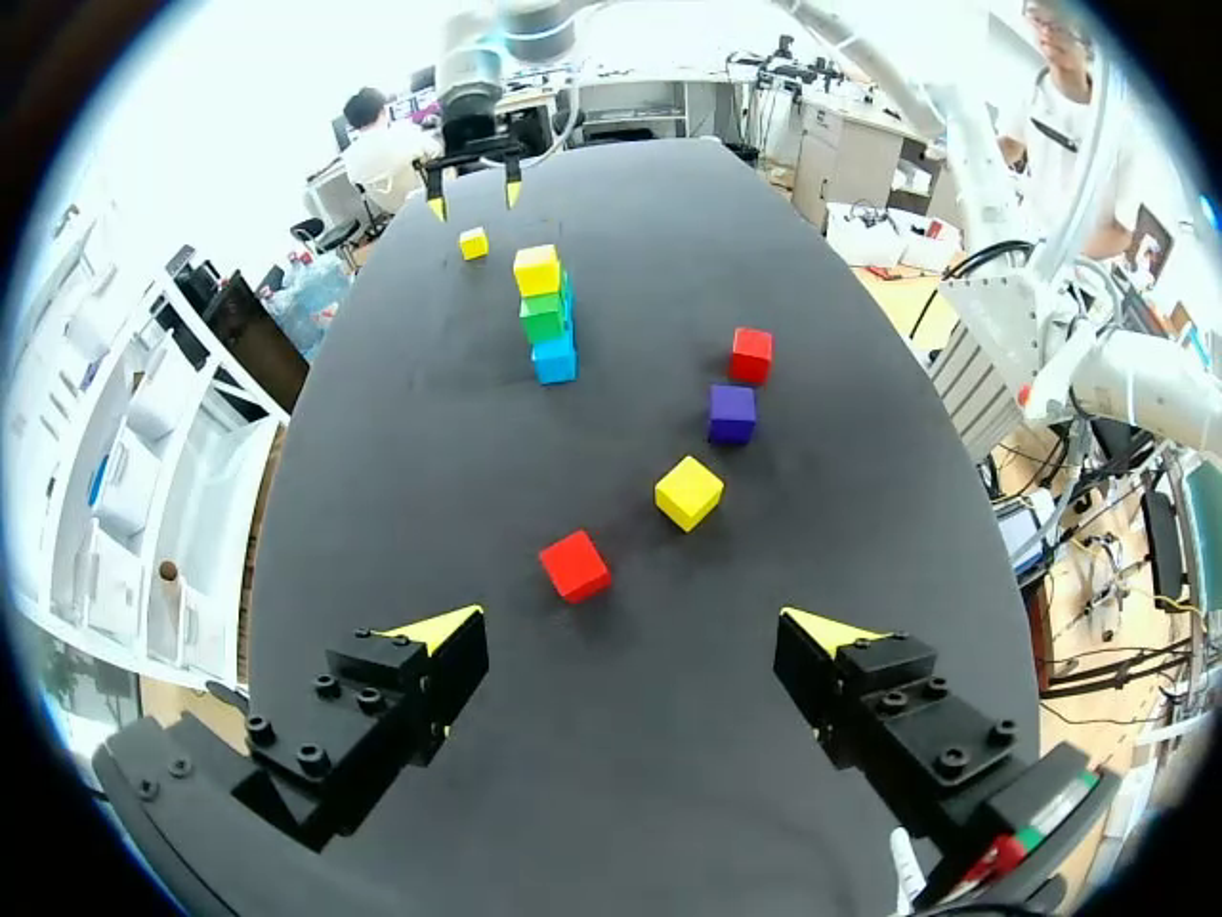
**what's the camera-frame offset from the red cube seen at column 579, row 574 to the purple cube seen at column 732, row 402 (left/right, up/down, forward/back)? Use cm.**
right: 9.9; up: 10.5; forward: 4.8

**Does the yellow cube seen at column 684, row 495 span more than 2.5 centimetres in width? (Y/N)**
Y

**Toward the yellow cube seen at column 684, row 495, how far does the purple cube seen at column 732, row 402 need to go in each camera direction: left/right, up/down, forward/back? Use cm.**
left: 3.8; down: 6.2; back: 3.0

